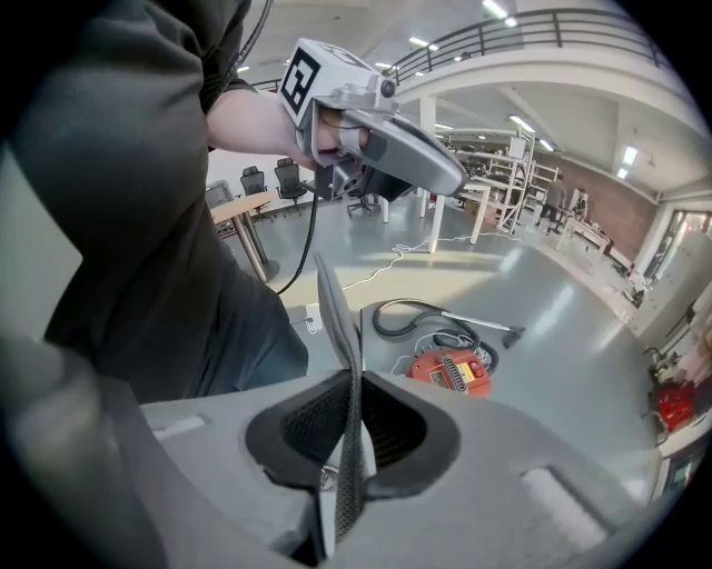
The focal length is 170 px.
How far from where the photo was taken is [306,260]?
5.375 ft

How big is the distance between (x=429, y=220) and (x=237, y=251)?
2814 mm

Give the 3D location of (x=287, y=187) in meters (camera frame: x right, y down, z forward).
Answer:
(-1.318, -1.898, 2.844)

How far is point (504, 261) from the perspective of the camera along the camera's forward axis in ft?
4.70

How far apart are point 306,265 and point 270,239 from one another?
1067mm

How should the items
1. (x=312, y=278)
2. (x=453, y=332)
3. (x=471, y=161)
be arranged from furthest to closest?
(x=471, y=161) > (x=312, y=278) > (x=453, y=332)

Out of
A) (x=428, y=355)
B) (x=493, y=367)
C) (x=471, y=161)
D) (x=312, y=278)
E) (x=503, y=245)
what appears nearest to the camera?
(x=428, y=355)

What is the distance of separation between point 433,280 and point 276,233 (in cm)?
223.6

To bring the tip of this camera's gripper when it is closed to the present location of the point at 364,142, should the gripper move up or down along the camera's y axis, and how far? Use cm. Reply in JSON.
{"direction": "up", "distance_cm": 16.8}

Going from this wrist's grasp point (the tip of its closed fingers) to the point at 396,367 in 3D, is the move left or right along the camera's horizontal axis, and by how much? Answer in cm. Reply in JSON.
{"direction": "right", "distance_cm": 21.3}

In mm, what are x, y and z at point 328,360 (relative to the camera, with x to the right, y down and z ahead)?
(-147, 403, 853)

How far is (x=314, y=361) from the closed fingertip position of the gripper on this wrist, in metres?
0.86

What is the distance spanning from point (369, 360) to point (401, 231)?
1.68 m

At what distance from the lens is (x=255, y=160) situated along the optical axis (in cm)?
250.4

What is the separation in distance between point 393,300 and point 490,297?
2.520 feet

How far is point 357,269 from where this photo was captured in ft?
4.81

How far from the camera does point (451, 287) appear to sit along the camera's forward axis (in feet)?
3.95

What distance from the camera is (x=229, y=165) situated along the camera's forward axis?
2323 mm

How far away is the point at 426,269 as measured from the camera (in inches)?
54.89

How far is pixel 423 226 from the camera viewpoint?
7.085ft

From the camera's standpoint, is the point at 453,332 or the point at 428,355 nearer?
the point at 428,355

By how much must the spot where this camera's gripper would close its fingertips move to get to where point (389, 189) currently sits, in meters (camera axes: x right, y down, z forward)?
(0.043, -0.157, 0.059)

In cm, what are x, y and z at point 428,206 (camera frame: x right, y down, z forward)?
(142.1, -155.6, 296.3)

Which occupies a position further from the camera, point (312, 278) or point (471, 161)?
point (471, 161)

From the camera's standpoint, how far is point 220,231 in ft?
8.28

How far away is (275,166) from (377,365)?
376.1 centimetres

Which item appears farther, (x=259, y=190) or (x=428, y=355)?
(x=259, y=190)
